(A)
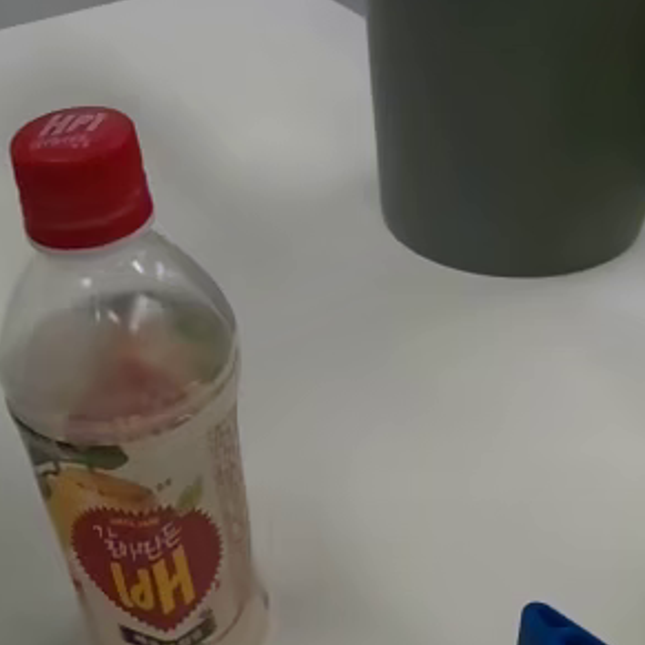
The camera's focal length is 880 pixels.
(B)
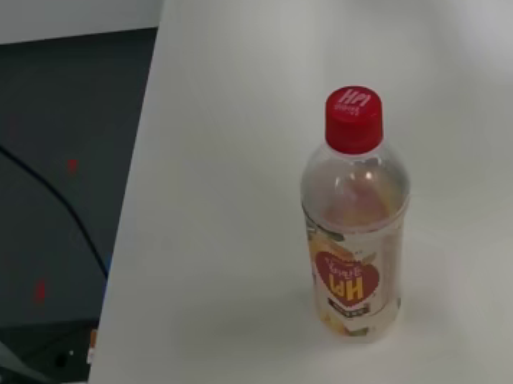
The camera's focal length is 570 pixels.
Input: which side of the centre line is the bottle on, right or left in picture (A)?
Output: Left.
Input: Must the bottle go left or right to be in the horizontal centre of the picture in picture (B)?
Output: Left.
